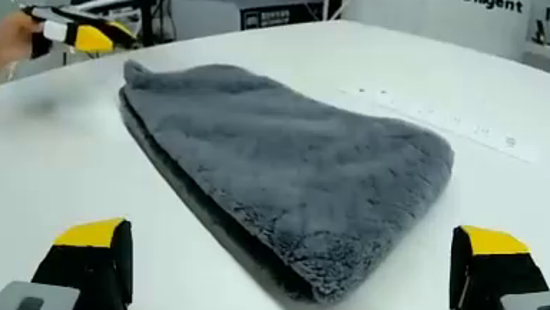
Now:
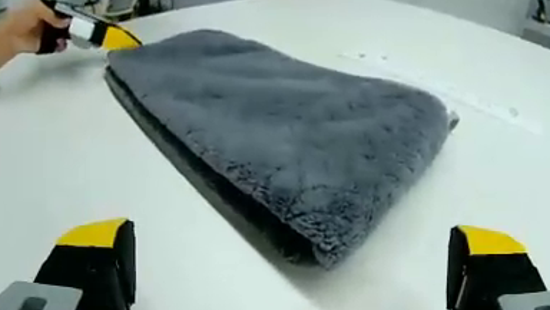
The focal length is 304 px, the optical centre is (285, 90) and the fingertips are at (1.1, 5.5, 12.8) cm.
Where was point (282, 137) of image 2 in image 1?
[290, 179]
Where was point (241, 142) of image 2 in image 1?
[249, 183]
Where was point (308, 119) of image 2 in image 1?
[316, 161]
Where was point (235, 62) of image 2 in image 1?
[247, 99]
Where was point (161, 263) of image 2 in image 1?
[168, 292]
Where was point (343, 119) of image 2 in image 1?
[349, 161]
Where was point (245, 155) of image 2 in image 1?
[253, 197]
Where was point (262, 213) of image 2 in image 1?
[267, 253]
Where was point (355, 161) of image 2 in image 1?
[360, 206]
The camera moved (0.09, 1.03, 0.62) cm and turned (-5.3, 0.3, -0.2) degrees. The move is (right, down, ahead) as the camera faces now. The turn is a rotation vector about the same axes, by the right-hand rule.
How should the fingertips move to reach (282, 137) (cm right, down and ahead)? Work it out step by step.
Match in image 1: (290, 179)
Lens distortion: too large to triangulate
Estimated depth ≈ 19.8 cm
Right of the camera = (x - centre x) · depth / focal length = (282 - 285) · 19.8 / 304 = -0.2 cm
Down from the camera = (y - centre y) · depth / focal length = (137 - 90) · 19.8 / 304 = 3.1 cm
From the fingertips = (right, down, depth) - fingertips = (-0.2, 3.1, 19.8) - (1.1, 5.5, 12.8) = (-1.3, -2.4, 7.0) cm
Between the fingers? no
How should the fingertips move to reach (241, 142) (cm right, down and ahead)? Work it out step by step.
Match in image 1: (249, 183)
Lens distortion: too large to triangulate
Estimated depth ≈ 19.3 cm
Right of the camera = (x - centre x) · depth / focal length = (241 - 285) · 19.3 / 304 = -2.8 cm
Down from the camera = (y - centre y) · depth / focal length = (142 - 90) · 19.3 / 304 = 3.3 cm
From the fingertips = (right, down, depth) - fingertips = (-2.8, 3.3, 19.3) - (1.1, 5.5, 12.8) = (-3.9, -2.2, 6.5) cm
Between the fingers? no
